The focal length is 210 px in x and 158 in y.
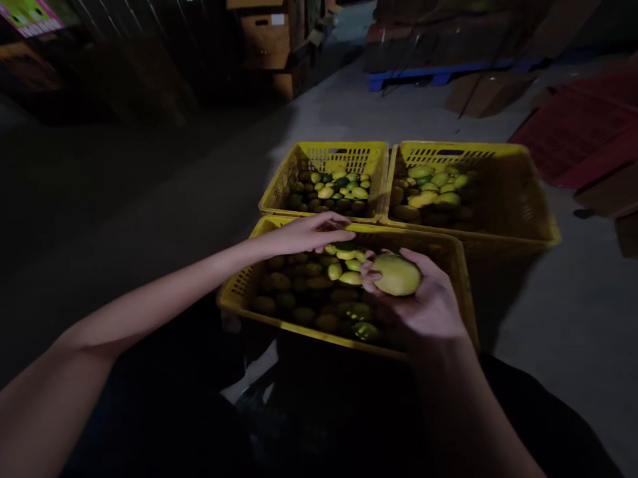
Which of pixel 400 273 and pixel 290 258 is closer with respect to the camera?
pixel 400 273

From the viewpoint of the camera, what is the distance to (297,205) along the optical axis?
89.7cm

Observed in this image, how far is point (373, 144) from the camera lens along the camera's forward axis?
845 millimetres

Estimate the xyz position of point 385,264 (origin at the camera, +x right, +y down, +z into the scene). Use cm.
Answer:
(7.4, 4.0, 27.1)

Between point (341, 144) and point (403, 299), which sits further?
point (341, 144)

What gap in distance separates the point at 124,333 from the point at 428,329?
10.90 inches

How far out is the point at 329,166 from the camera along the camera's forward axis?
950 millimetres

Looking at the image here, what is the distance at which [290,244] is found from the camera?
0.763 feet

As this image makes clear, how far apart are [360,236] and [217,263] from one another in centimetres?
47.6

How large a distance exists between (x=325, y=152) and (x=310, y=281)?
2.312ft

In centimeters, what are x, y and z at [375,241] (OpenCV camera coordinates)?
(15.3, 0.7, 63.8)

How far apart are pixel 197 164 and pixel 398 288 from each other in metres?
1.70

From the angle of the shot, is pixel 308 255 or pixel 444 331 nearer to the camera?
pixel 444 331

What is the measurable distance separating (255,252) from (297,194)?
2.448ft

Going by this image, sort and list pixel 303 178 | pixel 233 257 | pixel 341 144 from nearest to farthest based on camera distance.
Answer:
pixel 233 257 → pixel 341 144 → pixel 303 178

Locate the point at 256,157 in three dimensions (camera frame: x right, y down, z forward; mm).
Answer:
(-447, -786, 1438)

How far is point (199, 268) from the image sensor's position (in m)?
0.20

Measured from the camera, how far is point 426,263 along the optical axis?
26.9 centimetres

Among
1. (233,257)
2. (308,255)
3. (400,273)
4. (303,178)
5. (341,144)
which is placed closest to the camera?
(233,257)

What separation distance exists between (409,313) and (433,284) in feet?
0.16

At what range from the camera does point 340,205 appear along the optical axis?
2.942 ft

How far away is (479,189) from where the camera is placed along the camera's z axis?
2.834 feet

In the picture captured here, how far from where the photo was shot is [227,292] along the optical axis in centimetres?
47.7
